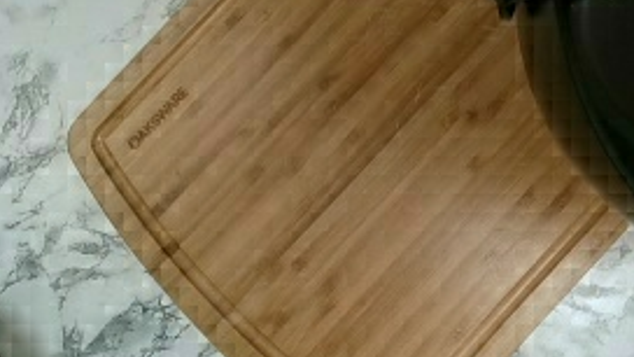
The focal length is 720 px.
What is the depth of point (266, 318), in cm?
43.4
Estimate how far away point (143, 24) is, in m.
0.488
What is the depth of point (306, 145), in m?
0.445
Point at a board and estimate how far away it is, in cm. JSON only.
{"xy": [343, 173], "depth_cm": 44.0}
